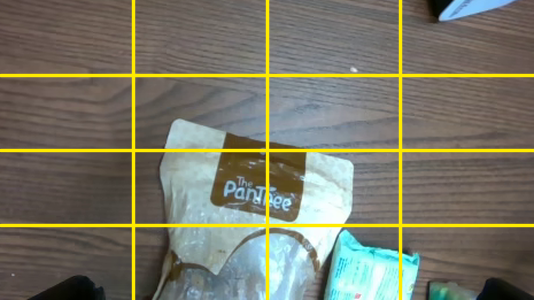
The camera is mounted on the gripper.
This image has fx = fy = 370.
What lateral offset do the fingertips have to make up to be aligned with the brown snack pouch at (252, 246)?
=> I'd say 0.019 m left.
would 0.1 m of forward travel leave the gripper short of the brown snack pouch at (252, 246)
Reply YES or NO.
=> YES
